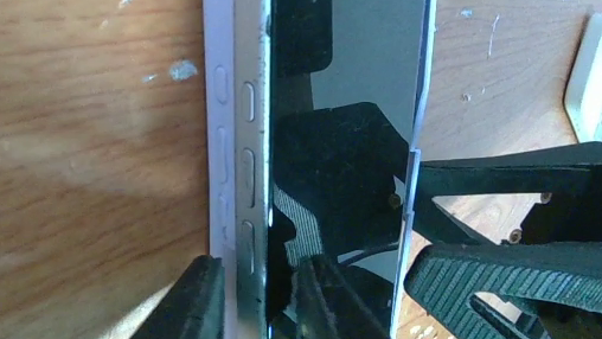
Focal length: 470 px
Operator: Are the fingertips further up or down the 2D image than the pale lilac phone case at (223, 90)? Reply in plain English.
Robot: The fingertips are further down in the 2D image.
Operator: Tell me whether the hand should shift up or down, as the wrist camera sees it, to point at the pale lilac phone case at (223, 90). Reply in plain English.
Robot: Shift up.
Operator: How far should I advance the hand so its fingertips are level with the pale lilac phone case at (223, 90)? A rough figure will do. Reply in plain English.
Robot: Around 1 cm to go.
